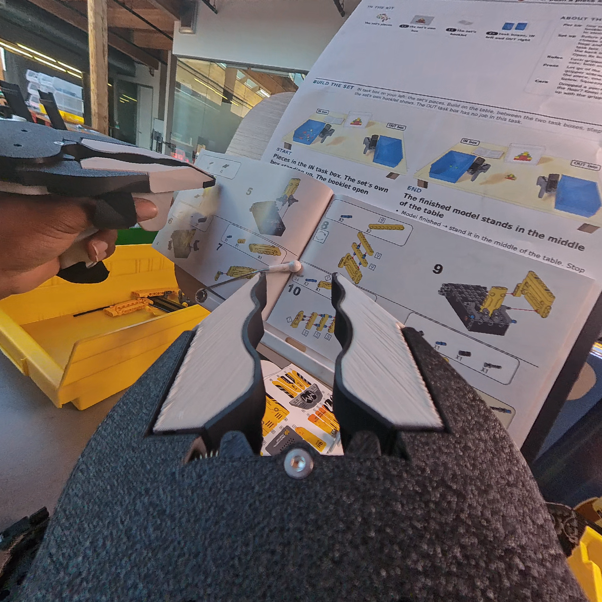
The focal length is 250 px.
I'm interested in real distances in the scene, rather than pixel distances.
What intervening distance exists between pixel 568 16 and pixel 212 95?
6161 millimetres

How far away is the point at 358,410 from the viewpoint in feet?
0.224

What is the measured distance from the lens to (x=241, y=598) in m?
0.037

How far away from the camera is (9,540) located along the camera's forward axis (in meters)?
0.159

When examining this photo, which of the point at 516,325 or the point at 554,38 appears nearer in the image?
the point at 516,325

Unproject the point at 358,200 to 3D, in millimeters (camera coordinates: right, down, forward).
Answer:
(48, -84, 210)

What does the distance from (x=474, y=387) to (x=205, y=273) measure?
231mm

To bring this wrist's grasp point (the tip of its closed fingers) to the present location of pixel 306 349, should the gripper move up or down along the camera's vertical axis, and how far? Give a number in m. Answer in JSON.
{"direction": "down", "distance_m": 0.054}

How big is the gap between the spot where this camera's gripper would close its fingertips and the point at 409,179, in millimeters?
133

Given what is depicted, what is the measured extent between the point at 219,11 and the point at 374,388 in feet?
20.144

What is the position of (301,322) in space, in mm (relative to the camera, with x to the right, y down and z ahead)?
(1, 18, 207)

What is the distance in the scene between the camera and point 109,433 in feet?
0.199

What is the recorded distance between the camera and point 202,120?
4.980m

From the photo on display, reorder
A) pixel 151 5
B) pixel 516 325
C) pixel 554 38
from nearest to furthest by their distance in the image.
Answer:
pixel 516 325 → pixel 554 38 → pixel 151 5

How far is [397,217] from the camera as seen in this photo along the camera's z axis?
0.199m

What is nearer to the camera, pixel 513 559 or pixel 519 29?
pixel 513 559

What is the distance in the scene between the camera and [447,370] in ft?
0.254

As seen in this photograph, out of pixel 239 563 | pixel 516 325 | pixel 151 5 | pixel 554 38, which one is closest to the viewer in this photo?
pixel 239 563

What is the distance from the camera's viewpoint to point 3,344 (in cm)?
27.4

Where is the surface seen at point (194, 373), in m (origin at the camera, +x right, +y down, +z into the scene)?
(-0.032, 0.022, 0.076)

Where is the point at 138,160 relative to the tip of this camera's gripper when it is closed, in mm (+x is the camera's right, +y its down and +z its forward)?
(-143, -109, 69)

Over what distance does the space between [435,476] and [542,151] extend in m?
0.242

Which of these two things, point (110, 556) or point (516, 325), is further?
point (516, 325)

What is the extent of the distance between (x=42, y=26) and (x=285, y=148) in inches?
296.31

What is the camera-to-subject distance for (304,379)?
16.26 inches

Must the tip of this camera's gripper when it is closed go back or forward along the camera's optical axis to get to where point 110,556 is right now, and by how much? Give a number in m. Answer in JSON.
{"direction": "back", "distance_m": 0.112}

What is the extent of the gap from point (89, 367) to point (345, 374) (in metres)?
0.282
